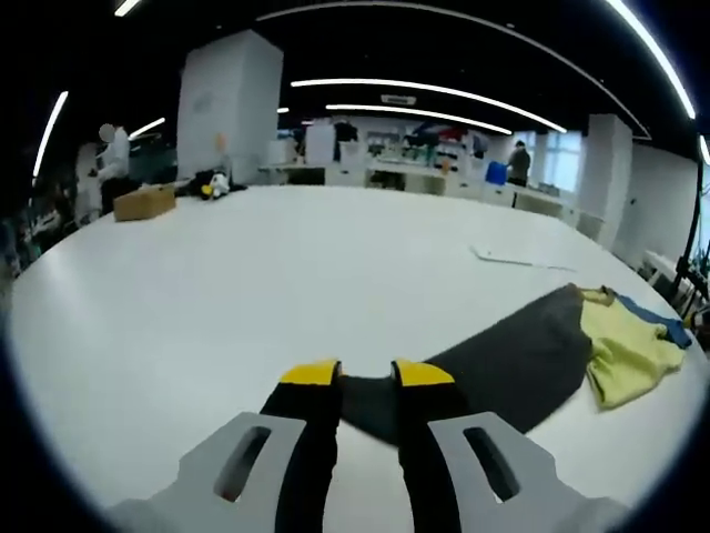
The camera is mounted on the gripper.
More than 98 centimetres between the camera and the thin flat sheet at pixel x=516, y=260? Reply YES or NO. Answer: NO
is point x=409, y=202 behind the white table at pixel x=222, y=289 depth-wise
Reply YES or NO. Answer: YES
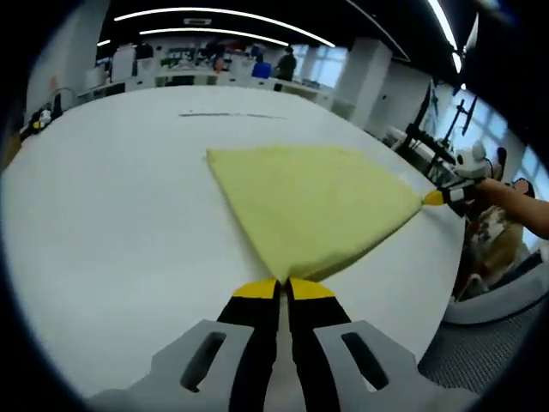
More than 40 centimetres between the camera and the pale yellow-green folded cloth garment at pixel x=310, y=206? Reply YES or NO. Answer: NO
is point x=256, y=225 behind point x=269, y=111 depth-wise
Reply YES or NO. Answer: NO
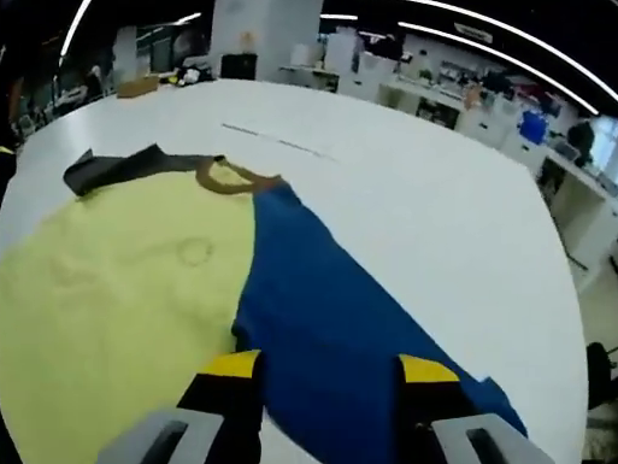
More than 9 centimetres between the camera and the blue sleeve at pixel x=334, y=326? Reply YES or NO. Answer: YES
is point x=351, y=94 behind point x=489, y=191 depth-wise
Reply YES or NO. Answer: YES
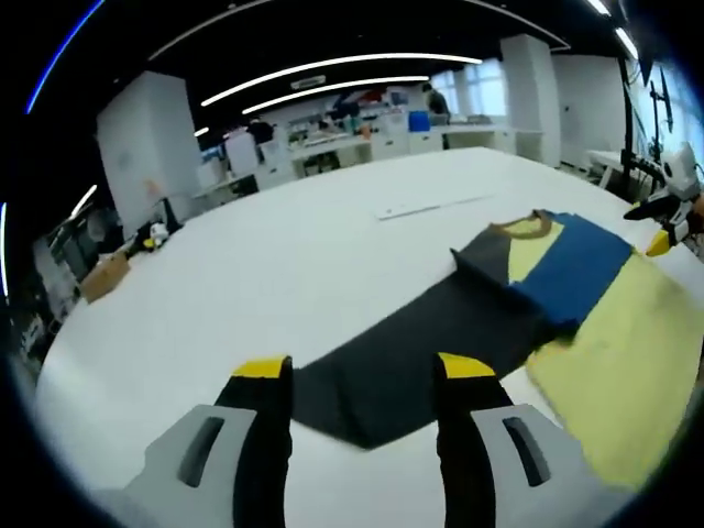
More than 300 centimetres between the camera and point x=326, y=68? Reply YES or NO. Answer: YES
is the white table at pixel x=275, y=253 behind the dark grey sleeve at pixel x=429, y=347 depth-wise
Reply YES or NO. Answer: YES
